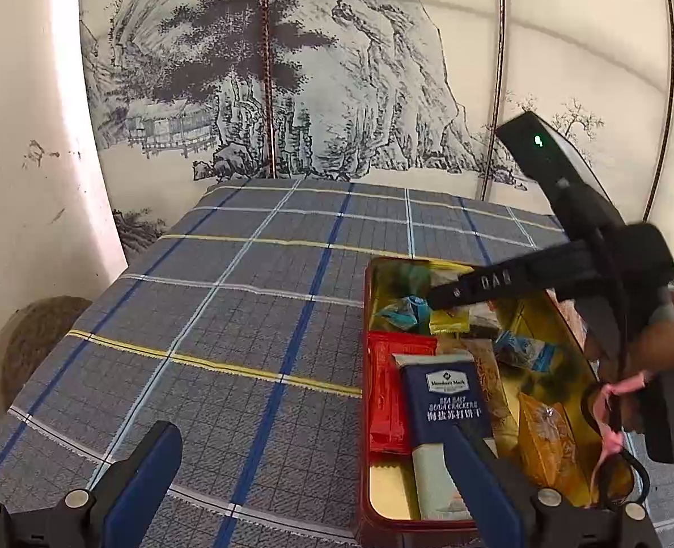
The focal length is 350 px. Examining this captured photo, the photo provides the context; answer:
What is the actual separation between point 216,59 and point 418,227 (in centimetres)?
57.1

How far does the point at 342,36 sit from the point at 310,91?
0.478ft

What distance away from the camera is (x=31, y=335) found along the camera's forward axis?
56.4cm

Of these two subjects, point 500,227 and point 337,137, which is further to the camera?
point 337,137

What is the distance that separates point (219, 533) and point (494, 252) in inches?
18.20

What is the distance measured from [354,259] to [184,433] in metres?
0.276

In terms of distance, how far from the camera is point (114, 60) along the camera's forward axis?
61.1 centimetres

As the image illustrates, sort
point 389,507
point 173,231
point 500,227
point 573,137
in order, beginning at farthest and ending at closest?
point 573,137 > point 500,227 > point 173,231 > point 389,507

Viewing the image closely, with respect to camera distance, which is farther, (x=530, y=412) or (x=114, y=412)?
(x=114, y=412)

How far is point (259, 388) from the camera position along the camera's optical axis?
0.812ft

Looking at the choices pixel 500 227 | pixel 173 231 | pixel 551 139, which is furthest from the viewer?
pixel 500 227

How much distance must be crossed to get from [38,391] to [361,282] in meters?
0.349

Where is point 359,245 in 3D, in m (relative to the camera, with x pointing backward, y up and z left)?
(-0.450, 0.037, -0.029)

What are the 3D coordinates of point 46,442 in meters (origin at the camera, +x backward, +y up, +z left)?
(-0.178, -0.122, 0.229)

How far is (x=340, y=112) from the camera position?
70.7cm

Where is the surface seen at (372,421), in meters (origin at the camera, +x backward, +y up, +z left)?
(-0.212, -0.095, -0.024)

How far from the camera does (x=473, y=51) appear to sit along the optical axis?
60.4 cm

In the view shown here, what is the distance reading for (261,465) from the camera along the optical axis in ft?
0.635

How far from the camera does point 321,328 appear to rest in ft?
1.014

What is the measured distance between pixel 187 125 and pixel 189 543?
818 mm

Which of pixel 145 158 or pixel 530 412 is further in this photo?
pixel 145 158

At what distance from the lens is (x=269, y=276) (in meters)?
0.381

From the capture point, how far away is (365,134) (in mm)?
732
